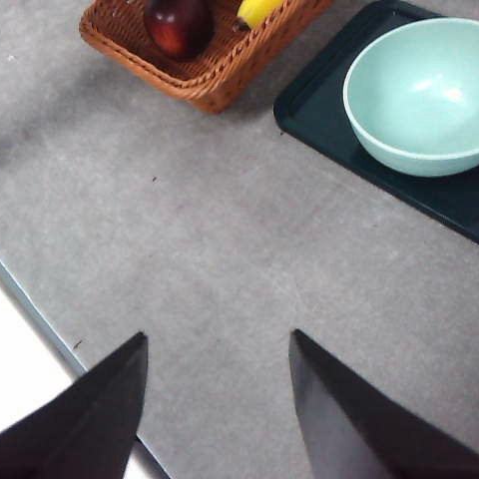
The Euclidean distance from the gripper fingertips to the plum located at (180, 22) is 14.5 in.
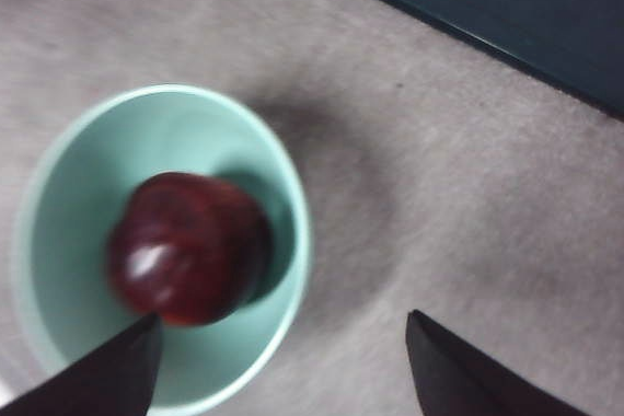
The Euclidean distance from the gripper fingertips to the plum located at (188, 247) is 2.5 in.
